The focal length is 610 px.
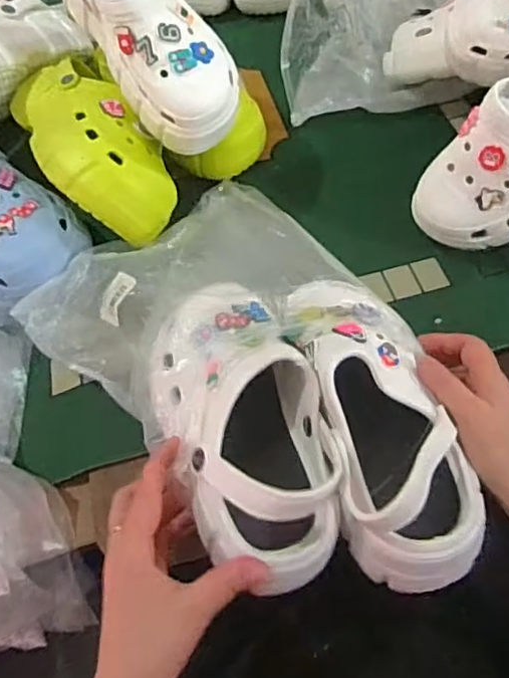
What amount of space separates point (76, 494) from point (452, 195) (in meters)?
0.444

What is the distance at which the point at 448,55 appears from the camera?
2.070ft

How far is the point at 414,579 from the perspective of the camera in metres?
0.412

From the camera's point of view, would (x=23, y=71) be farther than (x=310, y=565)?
Yes

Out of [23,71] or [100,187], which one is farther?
[23,71]

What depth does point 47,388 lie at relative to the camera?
0.612 m

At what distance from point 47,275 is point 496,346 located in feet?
1.463

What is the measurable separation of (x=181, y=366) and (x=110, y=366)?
0.356 feet

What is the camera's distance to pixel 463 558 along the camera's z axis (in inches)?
15.98

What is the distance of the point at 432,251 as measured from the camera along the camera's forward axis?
0.643 metres

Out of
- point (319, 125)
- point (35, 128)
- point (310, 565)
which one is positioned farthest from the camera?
point (319, 125)

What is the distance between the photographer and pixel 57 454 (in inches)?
22.59

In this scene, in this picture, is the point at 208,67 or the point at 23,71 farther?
the point at 23,71

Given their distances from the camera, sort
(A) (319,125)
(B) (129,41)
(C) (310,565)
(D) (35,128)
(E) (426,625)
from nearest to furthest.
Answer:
(C) (310,565), (E) (426,625), (B) (129,41), (D) (35,128), (A) (319,125)

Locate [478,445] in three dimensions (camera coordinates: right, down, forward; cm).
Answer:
(16.0, 7.5, 43.2)

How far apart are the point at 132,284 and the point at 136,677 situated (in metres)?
0.318

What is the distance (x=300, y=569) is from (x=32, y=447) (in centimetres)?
29.2

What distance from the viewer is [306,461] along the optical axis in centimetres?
45.5

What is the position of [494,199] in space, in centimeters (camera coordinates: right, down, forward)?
(23.5, -13.7, 56.5)

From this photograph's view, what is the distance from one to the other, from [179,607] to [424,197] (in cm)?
42.5

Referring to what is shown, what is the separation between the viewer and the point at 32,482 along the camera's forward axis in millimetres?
529

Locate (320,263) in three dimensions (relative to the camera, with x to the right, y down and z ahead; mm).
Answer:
(66, -75, 589)

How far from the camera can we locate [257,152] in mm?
710
